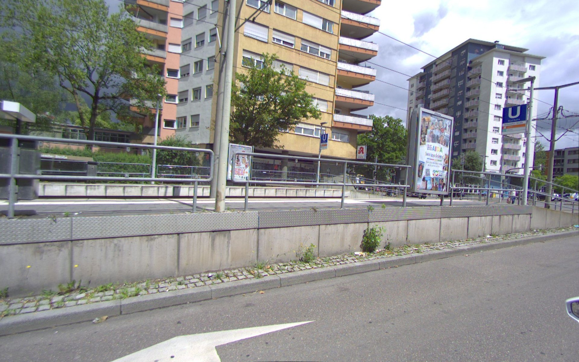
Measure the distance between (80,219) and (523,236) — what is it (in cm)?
1019

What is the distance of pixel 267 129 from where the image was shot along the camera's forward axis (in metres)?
23.5

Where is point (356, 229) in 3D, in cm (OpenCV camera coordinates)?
(128, 87, 585)

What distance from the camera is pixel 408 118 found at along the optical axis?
680cm

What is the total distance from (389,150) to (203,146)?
3978cm

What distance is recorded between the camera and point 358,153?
1347 inches

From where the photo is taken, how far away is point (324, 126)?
3262 cm

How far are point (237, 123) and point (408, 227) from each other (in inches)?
715

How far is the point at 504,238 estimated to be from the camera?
25.6ft

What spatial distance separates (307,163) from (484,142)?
204ft

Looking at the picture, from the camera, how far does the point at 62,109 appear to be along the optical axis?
30859 mm

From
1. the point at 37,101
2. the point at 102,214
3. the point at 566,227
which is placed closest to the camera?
the point at 102,214

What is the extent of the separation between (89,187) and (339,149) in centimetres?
2641

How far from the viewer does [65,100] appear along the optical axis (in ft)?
98.2

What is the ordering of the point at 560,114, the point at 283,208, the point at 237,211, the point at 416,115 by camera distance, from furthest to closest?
the point at 560,114 → the point at 416,115 → the point at 283,208 → the point at 237,211

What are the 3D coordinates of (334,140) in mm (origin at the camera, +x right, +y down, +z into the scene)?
(4776, -4556, 33229)

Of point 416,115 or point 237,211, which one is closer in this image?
point 237,211

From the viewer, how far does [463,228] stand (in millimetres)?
7741

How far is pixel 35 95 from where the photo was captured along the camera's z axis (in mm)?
27259

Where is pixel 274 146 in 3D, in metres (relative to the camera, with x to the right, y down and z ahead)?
(-1.76, -3.58, 29.90)

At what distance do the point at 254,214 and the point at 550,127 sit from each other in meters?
29.3

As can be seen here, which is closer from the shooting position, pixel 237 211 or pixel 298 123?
pixel 237 211

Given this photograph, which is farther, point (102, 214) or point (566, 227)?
point (566, 227)
